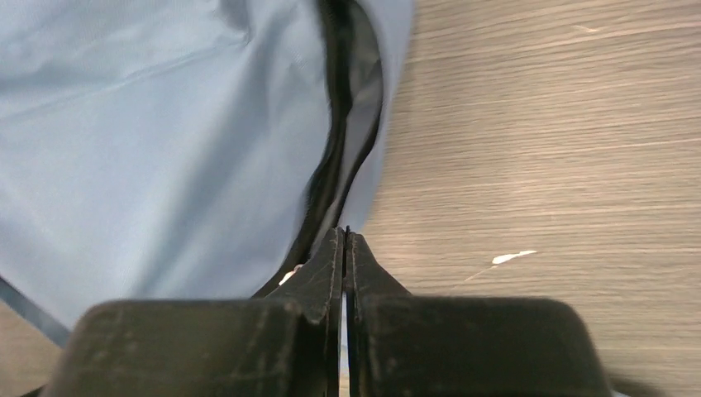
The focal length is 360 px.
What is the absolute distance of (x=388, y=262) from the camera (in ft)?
0.86

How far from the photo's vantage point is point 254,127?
0.23 m

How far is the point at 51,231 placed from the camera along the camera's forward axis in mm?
271

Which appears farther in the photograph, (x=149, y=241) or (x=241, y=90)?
(x=149, y=241)

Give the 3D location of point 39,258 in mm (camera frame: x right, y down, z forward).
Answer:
(-244, 46, 275)

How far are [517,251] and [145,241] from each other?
26.0cm

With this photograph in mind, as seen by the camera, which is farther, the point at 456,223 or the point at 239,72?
the point at 456,223

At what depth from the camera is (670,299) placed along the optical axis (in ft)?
0.75

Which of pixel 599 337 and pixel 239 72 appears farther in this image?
pixel 599 337

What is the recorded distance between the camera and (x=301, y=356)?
42mm

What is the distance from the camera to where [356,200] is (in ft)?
0.79

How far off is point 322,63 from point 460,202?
127 mm

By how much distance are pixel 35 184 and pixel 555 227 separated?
1.222 feet

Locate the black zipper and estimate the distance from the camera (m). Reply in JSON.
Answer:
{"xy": [329, 149], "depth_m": 0.223}

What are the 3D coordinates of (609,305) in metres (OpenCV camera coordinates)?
(0.173, 0.071, 0.238)

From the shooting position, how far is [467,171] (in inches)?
9.35

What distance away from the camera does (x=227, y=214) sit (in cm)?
24.3

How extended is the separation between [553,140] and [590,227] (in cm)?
6.2
